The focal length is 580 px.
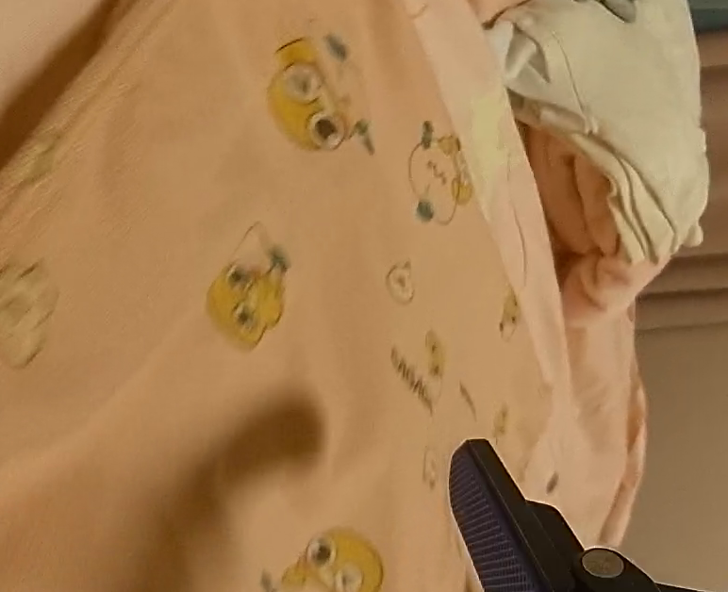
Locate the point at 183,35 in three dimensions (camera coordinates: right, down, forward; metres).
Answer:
(-0.036, -0.054, 0.107)

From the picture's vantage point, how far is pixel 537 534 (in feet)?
0.29

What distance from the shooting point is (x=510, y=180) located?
0.39 m

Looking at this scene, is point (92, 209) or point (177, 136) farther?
point (177, 136)

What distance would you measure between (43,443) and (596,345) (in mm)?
641

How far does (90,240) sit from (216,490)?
0.06 metres

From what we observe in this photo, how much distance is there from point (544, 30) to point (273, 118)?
34.3 cm

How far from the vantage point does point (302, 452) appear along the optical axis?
0.433 feet

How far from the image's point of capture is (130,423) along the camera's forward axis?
0.09 metres

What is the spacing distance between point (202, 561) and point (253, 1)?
129 mm

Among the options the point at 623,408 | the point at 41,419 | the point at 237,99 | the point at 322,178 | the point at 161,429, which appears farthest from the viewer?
the point at 623,408

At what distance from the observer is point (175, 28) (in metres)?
0.10

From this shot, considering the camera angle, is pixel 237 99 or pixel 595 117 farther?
pixel 595 117

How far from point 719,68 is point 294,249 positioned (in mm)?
1360

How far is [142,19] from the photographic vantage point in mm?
97

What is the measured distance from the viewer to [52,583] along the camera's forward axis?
0.07 meters

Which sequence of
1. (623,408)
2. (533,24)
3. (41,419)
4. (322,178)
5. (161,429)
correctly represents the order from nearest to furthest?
(41,419) < (161,429) < (322,178) < (533,24) < (623,408)

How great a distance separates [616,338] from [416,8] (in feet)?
1.76

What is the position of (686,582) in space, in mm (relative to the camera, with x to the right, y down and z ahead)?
(801, 678, 1126)

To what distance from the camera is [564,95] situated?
39.8cm

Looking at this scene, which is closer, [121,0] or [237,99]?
[121,0]

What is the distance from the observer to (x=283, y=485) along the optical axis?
0.12 meters

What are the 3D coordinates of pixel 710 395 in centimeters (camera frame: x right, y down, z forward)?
(101.1, 28.0, 145.2)
